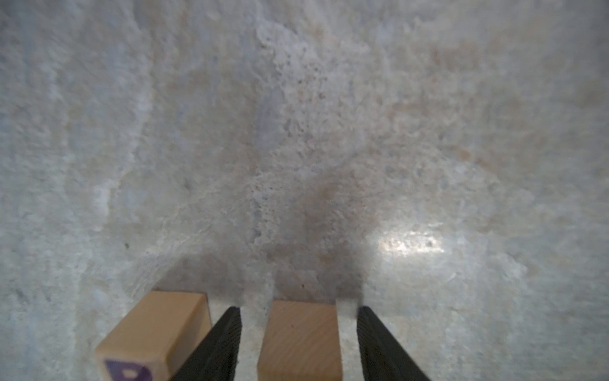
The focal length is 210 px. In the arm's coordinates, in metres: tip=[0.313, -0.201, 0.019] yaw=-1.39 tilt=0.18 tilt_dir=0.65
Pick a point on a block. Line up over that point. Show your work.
Block: at (301, 343)
Spot straight below the gripper: (300, 314)
Gap right in the image ≈ 0.002 m
Gap up in the image ≈ 0.003 m
Image right, in the arm's axes = (cos(yaw), sin(yaw)) = (cos(-1.39), sin(-1.39)) = (0.180, -0.984)
Image up, in the arm's axes = (-sin(yaw), cos(yaw)) = (0.984, 0.180)
Move = gap right · image right + gap up · image up = 0.002 · (0.180, -0.984) + 0.003 · (0.984, 0.180) = (0.003, -0.001) m
Goal = tip + move = (0.313, -0.201) + (0.003, -0.001) = (0.316, -0.202) m
Distance to move = √(0.003² + (-0.001)²) = 0.003 m
Lined up before the move (within 0.02 m)? 0.003 < 0.02, so yes
